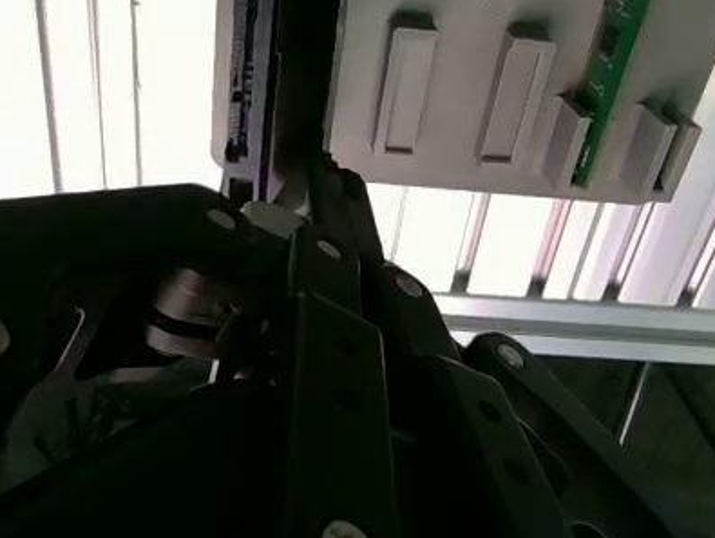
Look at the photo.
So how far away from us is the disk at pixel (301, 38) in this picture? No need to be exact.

About 14 centimetres from the camera.

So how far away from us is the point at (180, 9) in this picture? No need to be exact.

About 29 centimetres from the camera.

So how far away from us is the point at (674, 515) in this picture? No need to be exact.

About 10 centimetres from the camera.

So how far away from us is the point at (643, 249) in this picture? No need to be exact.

About 37 centimetres from the camera.

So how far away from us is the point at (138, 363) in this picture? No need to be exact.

About 10 centimetres from the camera.

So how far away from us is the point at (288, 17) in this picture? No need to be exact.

About 14 centimetres from the camera.

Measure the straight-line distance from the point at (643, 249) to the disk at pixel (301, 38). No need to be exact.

The distance is about 27 centimetres.

